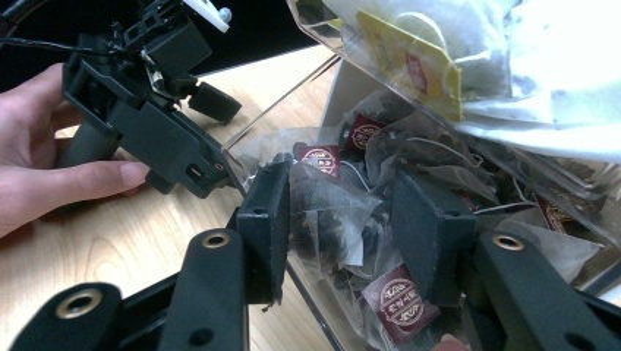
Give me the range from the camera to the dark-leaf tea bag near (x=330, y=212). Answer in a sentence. The dark-leaf tea bag near (x=330, y=212) is at a depth of 5.0 inches.
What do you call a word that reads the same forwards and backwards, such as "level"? It is called a palindrome.
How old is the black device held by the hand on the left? The photo doesn't show how old the device is, so I can't tell.
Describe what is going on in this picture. Two dark gripper jaws reach in from the bottom of the view over a group of wrapped packets. A hand on the left holds another black mechanical device above a light wooden surface. Something clear with a yellow item and white packets in it is at the upper right.
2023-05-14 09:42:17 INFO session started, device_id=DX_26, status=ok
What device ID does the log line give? DX_26
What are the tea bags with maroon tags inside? A clear container
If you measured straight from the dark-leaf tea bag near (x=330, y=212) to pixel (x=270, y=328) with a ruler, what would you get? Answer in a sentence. The dark-leaf tea bag near (x=330, y=212) and pixel (x=270, y=328) sit about 3.3 inches from each other.
